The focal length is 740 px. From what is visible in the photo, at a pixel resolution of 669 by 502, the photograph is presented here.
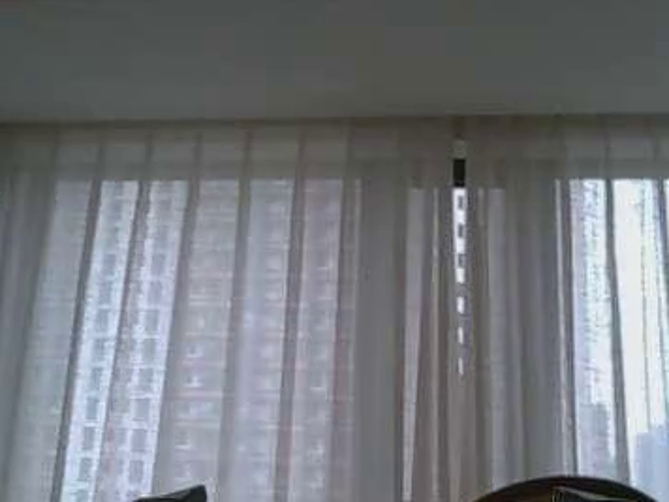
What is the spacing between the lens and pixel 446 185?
2687 mm

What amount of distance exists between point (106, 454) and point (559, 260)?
1.694 meters

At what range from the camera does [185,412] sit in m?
2.479

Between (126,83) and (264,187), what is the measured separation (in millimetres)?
586

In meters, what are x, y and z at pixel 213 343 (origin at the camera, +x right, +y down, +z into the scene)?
(-0.423, 0.324, 2.556)

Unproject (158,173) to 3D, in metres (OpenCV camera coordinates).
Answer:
(-0.657, -0.283, 2.808)

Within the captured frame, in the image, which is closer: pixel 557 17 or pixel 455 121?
pixel 557 17

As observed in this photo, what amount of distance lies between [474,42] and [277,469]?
57.13 inches

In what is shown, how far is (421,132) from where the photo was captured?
9.034 feet

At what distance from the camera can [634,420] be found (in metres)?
2.321

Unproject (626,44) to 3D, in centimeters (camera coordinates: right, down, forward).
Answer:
(81.3, -57.2, 209.9)

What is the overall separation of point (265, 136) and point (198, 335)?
2.581ft

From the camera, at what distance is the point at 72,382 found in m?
2.565

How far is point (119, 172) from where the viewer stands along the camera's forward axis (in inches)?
111.45

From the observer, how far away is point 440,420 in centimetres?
238.4

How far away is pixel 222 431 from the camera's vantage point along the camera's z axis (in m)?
2.443

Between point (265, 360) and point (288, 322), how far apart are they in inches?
5.99

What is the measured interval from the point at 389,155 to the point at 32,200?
1365 millimetres

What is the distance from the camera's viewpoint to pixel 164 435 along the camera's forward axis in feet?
8.072
